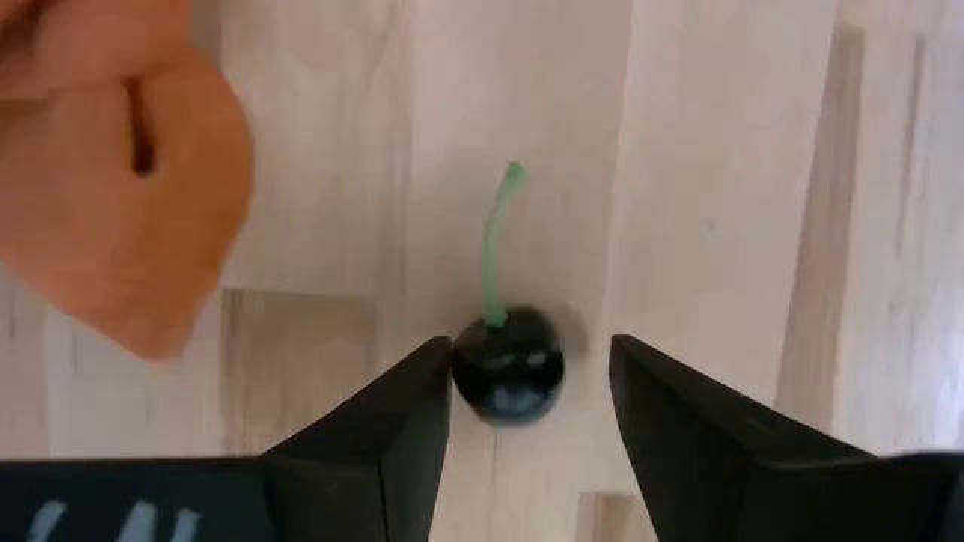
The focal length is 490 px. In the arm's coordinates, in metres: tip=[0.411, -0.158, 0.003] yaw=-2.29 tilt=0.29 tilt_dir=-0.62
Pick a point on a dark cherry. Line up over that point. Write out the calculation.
Dark cherry: at (511, 369)
Where the gripper would land: (538, 354)
Error right in the picture ≈ -0.006 m
Error up in the picture ≈ 0.000 m
Picture right, in the arm's axes = (cos(yaw), sin(yaw)) = (cos(-2.29), sin(-2.29)) = (-0.659, -0.752)
Picture up, in the arm's axes = (-sin(yaw), cos(yaw)) = (0.752, -0.659)
Move = error right * picture right + error up * picture up = -0.006 * (-0.659, -0.752) + 0.000 * (0.752, -0.659) = (0.004, 0.005) m
Goal = tip + move = (0.411, -0.158) + (0.004, 0.005) = (0.415, -0.153) m
Length of the move = sqrt(0.004^2 + 0.005^2) = 0.006 m
Lined up to begin with (within 0.02 m)? 0.006 < 0.02, so yes
